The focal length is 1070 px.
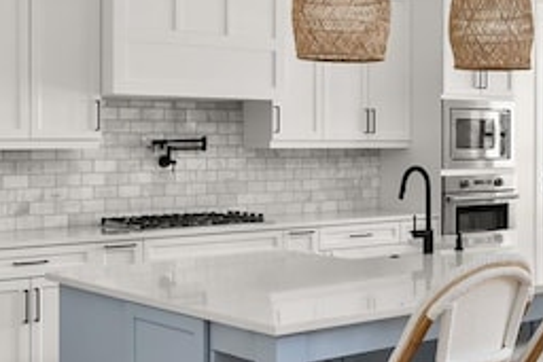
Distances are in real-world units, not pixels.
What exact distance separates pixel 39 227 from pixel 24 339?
0.82 m

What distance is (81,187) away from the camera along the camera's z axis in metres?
5.94

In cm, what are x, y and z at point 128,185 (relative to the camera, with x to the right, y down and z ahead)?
(-79, 3, 611)

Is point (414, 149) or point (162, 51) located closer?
point (162, 51)

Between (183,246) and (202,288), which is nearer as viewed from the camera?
(202,288)

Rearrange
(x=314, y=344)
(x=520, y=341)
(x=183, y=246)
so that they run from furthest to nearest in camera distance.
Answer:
(x=183, y=246)
(x=520, y=341)
(x=314, y=344)

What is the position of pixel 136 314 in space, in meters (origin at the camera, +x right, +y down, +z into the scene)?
(-0.40, 0.41, 3.30)

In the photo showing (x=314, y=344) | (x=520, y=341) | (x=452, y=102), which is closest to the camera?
(x=314, y=344)

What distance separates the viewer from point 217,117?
6449 millimetres

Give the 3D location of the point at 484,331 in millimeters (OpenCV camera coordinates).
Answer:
(565, 400, 2790)

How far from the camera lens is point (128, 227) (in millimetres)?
5589

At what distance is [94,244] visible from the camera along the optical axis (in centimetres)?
531

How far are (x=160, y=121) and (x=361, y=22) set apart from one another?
114 inches

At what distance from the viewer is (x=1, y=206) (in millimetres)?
5682

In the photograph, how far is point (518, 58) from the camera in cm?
399

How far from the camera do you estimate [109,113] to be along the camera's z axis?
600 centimetres

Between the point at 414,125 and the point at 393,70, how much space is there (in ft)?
1.25

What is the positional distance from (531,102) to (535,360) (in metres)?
4.83

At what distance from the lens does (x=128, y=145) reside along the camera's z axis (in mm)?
6112

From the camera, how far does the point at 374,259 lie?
396cm

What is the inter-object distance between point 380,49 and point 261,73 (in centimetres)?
262

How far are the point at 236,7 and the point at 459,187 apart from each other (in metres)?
1.85

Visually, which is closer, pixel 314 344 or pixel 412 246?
pixel 314 344
